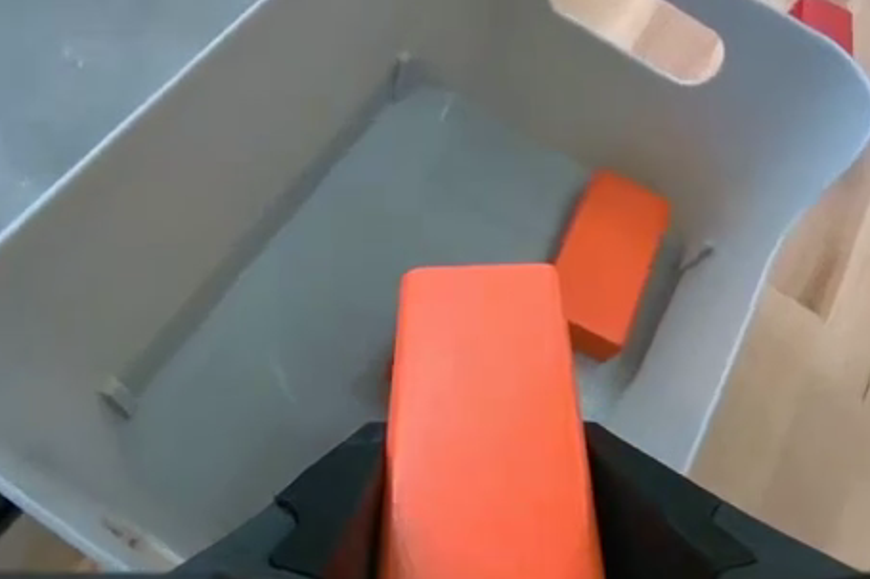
How far is the orange block from me, looking through this camera? -> About 0.093 metres
which way in the cam pic up or down so the jaws face the white tray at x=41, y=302 -> Up
how much to nudge the hand left or right for the white tray -> Left by 0.087 metres
In the approach direction, what's the distance between the fingertips and the white tray? -> About 0.021 metres
From the hand camera, give the orange block's vertical offset from the gripper centerline. -> Up by 0.010 metres
